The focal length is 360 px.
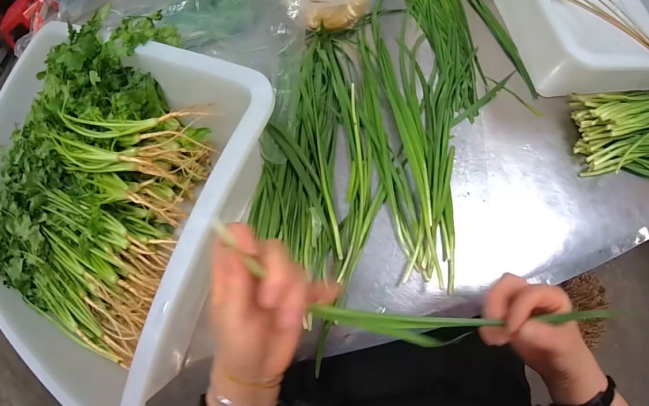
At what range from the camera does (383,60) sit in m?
0.46

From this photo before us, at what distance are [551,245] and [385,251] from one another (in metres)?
0.21

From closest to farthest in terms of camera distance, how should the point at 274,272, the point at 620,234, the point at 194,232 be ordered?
the point at 274,272 → the point at 194,232 → the point at 620,234

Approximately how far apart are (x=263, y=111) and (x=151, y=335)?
20.9cm

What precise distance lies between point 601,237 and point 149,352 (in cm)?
52.5

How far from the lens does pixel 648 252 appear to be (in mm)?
913

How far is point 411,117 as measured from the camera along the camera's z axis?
0.43 m

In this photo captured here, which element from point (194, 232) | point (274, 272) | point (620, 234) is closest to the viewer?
point (274, 272)

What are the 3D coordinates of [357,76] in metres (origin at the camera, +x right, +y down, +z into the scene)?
(0.041, -0.170, 0.455)

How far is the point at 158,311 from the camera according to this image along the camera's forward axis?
254mm

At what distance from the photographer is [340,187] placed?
0.43 meters

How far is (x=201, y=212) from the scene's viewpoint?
0.904 ft

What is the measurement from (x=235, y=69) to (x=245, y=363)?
0.25m

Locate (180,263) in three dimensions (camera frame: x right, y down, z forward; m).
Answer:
(-0.117, 0.048, 0.265)

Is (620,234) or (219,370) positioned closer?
(219,370)

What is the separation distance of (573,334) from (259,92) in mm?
354

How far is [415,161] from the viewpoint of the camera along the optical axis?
40.0 centimetres

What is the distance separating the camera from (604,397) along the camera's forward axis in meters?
0.24

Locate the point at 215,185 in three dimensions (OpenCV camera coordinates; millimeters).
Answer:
(-89, -13, 281)

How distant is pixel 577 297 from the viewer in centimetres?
61.1

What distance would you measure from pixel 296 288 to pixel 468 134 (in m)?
0.31
